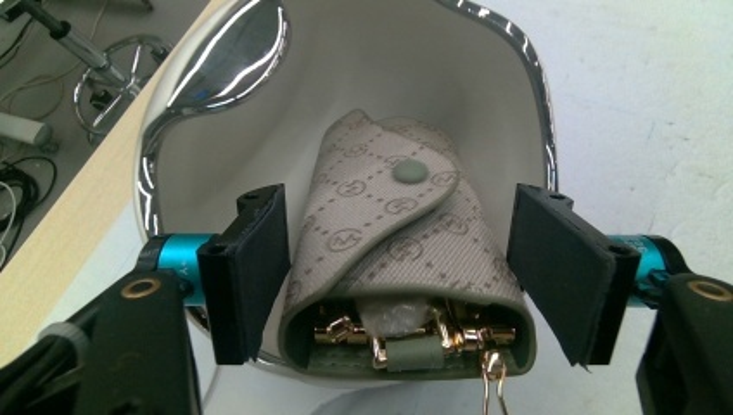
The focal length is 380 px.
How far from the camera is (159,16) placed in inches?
49.44

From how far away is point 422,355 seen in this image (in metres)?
0.074

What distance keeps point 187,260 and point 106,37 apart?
5.194 feet

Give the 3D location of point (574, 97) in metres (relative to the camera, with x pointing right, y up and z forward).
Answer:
(0.113, 0.060, 0.202)

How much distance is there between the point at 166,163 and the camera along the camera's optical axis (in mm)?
104

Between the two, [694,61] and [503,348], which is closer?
[503,348]

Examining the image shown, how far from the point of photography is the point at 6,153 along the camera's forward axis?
118.8 centimetres

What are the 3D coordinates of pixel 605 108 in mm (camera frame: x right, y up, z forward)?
(126, 53, 197)

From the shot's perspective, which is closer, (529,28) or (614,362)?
(614,362)

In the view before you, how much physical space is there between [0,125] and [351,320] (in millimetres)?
1586

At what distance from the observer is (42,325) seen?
8.40 inches

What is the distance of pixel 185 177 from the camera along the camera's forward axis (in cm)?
11.3

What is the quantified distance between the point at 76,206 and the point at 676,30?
0.385 m

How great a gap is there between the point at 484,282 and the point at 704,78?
210mm

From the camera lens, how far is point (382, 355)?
7.4 cm

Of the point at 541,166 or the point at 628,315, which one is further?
the point at 628,315

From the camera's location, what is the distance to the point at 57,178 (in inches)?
43.72

